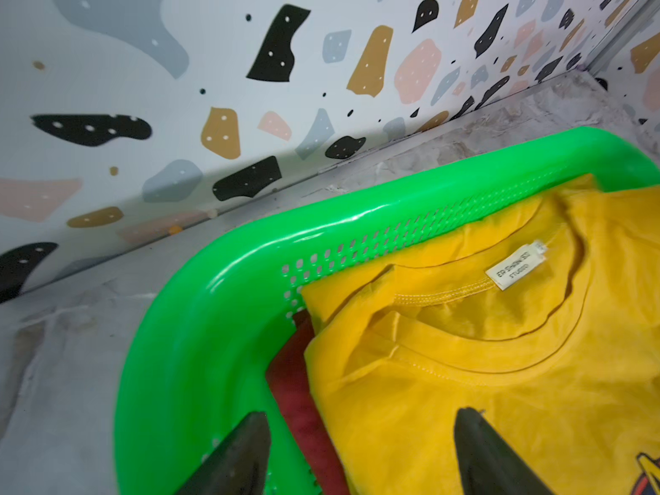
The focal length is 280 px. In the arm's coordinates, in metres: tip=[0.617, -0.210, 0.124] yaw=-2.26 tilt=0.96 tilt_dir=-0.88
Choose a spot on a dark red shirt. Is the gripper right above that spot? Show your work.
Dark red shirt: at (296, 394)
Going straight down, the gripper lands at: (336, 418)
Offset right in the picture ≈ -0.019 m
Offset up in the picture ≈ 0.010 m
Picture right, in the arm's axes = (cos(yaw), sin(yaw)) = (cos(-2.26), sin(-2.26)) = (-0.636, -0.772)
Picture up, in the arm's axes = (-sin(yaw), cos(yaw)) = (0.772, -0.636)
Move = offset right × picture right + offset up × picture up = -0.019 × (-0.636, -0.772) + 0.010 × (0.772, -0.636) = (0.020, 0.008) m
Target = tip + move = (0.617, -0.210) + (0.020, 0.008) = (0.637, -0.202) m
Distance to move = √(0.020² + 0.008²) = 0.022 m
Lined up (within 0.02 m)? 0.022 ≥ 0.02, so no
